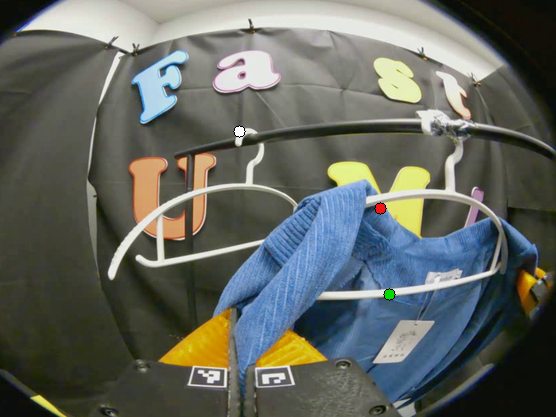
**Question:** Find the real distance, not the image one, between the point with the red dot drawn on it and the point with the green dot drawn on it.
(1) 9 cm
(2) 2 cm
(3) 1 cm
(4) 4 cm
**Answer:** (1)

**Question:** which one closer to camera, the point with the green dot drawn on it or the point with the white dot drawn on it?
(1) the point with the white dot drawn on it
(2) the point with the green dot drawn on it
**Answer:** (2)

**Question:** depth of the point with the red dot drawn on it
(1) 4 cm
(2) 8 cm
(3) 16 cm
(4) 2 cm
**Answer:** (3)

